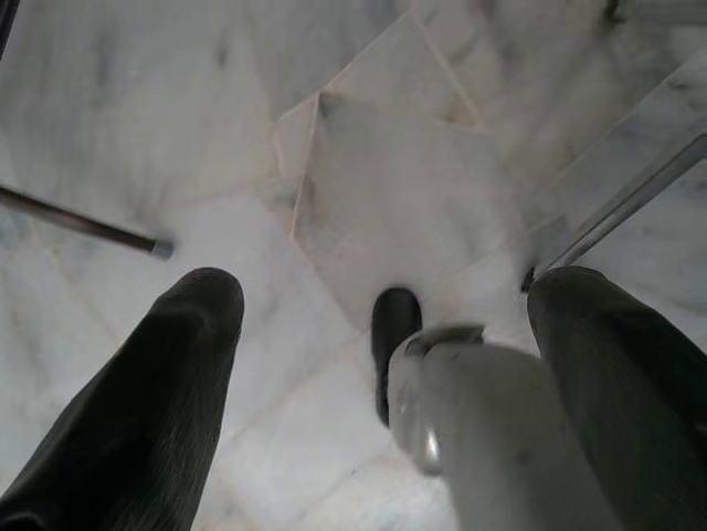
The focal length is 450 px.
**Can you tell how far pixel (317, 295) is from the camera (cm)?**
62.6

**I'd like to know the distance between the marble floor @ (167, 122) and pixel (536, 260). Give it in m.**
0.540

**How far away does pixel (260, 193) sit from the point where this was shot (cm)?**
62.1

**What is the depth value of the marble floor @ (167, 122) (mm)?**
617

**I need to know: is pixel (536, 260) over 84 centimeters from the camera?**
Nope.

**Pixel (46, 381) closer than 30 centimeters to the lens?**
Nope.

